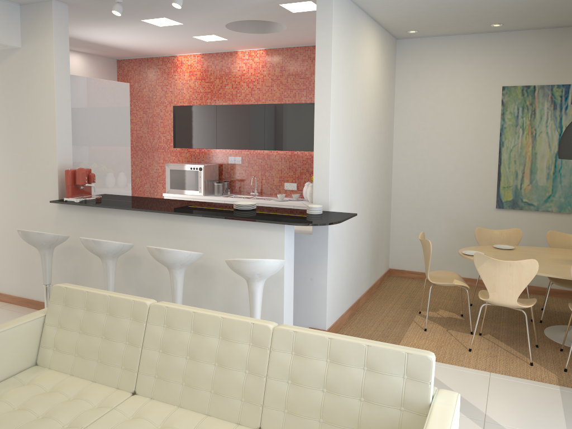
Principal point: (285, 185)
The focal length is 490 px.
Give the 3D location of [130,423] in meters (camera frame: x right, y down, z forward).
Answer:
(-0.77, 1.18, 2.46)

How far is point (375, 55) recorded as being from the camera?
561cm

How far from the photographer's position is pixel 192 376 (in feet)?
8.54

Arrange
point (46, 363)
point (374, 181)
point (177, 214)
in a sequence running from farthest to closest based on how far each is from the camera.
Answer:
1. point (374, 181)
2. point (177, 214)
3. point (46, 363)

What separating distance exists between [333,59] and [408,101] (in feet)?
8.06

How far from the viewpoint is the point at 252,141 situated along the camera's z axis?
23.5 feet

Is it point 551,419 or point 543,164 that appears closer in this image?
point 551,419

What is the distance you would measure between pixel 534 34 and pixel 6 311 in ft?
22.0

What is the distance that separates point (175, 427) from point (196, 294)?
200 centimetres

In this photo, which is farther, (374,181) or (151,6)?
(374,181)

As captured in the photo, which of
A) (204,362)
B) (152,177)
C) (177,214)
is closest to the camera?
(204,362)

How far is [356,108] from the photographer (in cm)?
506

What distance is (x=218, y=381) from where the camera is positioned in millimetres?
2540

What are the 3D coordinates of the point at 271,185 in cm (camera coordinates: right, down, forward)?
(-22, 0, 750)

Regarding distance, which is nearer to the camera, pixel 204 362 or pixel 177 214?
pixel 204 362

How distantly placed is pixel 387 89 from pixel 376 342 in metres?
4.47

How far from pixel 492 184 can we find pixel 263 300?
359 centimetres

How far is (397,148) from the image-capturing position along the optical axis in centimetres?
665

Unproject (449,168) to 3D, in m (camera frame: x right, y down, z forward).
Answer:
(2.12, -0.21, 6.38)

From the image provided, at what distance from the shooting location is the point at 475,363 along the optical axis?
4161 millimetres

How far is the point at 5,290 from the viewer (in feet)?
18.1

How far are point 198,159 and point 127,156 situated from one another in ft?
6.43

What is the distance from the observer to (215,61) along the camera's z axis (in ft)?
25.4
